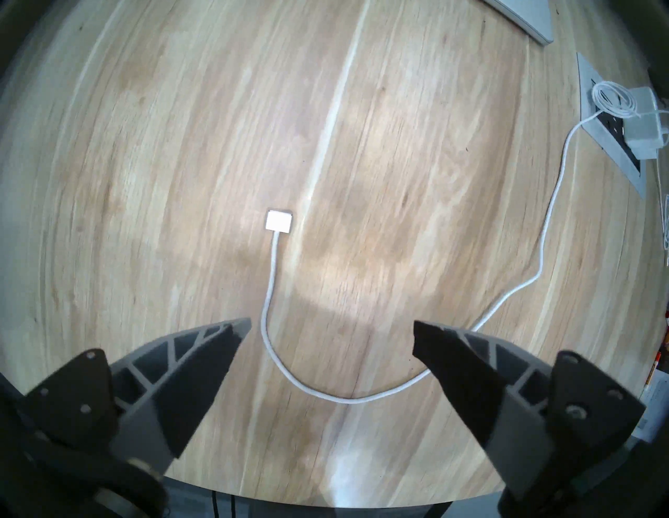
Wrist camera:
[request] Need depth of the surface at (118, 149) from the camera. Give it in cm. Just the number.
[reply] 15.1
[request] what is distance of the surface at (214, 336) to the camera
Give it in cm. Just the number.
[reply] 8.3
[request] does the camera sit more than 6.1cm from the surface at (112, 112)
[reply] yes
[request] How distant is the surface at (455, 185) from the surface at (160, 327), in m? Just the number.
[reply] 0.253
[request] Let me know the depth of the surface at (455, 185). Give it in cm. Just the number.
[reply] 20.1
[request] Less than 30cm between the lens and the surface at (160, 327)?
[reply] yes
